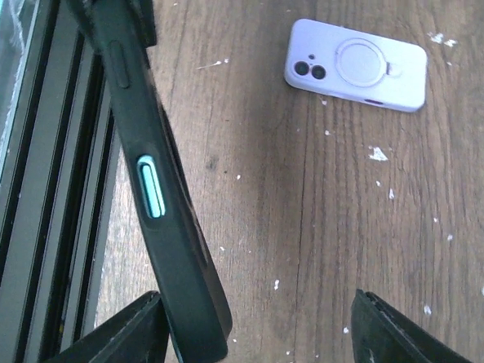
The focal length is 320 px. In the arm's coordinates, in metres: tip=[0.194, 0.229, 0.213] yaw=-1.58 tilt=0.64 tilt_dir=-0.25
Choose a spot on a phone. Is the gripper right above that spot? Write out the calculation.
Phone: pixel (337, 61)
Spot straight below the gripper: (222, 272)
Offset right in the image ~ 0.113 m
Offset up in the image ~ 0.212 m
Image right, in the arm's axes = (cos(yaw), sin(yaw)) = (cos(-1.58), sin(-1.58)) = (-0.009, -1.000)
Image up, in the arm's axes = (-sin(yaw), cos(yaw)) = (1.000, -0.009)
Move = offset right * image right + offset up * image up = 0.113 * (-0.009, -1.000) + 0.212 * (1.000, -0.009) = (0.211, -0.115) m
Target = tip + move = (0.194, 0.229) + (0.211, -0.115) = (0.405, 0.114) m
Distance to move = sqrt(0.211**2 + (-0.115)**2) = 0.240 m
Lined up (within 0.02 m)? 0.240 >= 0.02, so no
